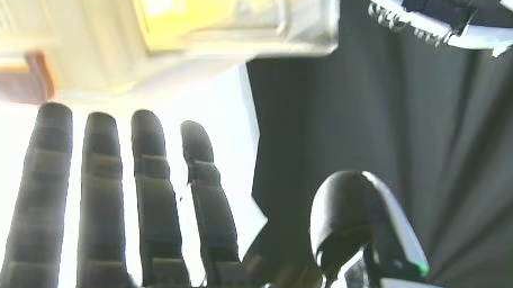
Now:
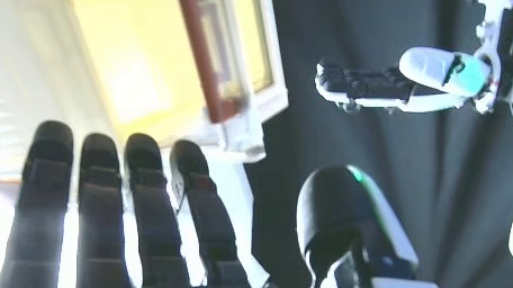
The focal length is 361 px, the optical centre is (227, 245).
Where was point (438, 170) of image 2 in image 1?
[457, 125]
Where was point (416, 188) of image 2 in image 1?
[431, 143]
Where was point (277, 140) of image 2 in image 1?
[291, 75]
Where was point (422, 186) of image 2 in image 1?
[437, 141]
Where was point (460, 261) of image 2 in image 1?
[462, 223]
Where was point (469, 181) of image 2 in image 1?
[487, 141]
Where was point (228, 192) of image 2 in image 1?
[235, 128]
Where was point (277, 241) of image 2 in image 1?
[278, 186]
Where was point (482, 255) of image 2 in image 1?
[485, 220]
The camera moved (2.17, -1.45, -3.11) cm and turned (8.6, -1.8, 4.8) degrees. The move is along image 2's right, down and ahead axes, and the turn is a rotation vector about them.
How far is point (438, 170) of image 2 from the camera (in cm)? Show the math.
Same point in image 1: (457, 125)
Lens distortion: too large to triangulate
Depth by eye ≈ 81.5 cm
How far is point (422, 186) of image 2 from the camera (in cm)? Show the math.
Same point in image 1: (437, 141)
Lens distortion: too large to triangulate
Depth by eye ≈ 84.6 cm
